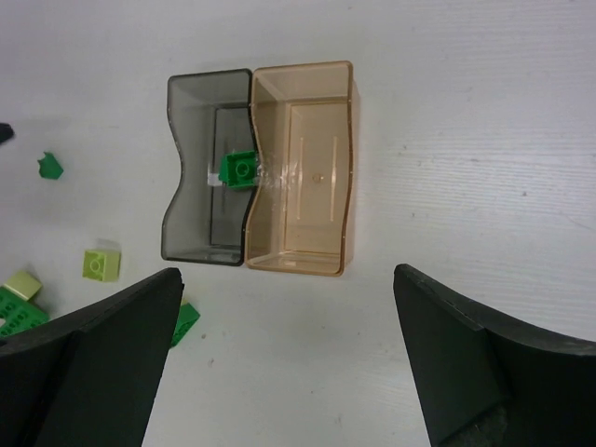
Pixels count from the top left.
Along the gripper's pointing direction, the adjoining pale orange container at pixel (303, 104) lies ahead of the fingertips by 9.0 inches.
